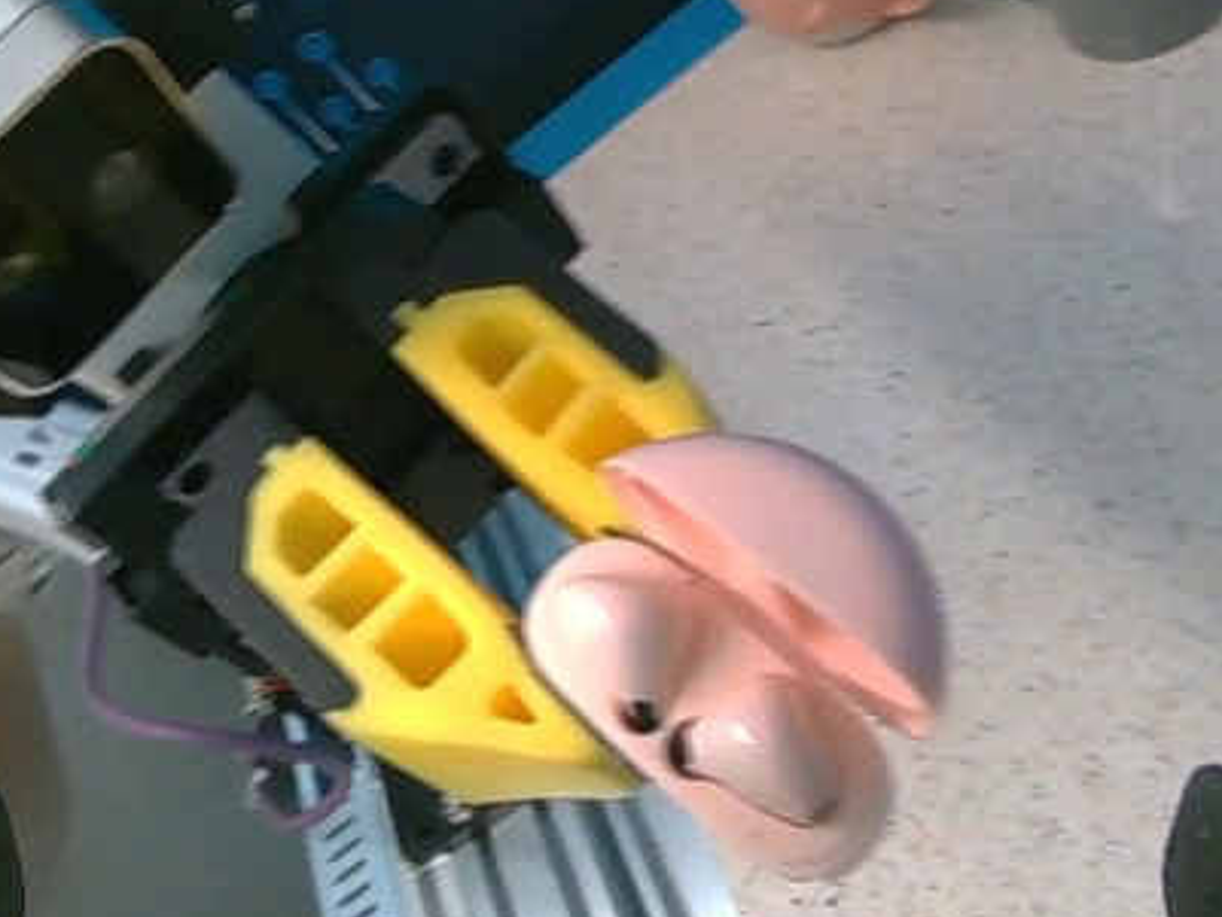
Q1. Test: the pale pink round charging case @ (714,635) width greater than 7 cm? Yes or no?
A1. no

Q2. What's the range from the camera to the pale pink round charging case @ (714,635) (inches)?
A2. I'd say 5.4 in.

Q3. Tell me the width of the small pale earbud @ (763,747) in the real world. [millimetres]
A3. Just about 15 mm.

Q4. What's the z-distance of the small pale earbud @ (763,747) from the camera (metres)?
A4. It's 0.127 m away.

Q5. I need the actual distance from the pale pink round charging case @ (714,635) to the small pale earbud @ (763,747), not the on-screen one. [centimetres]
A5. That's roughly 1.5 cm.

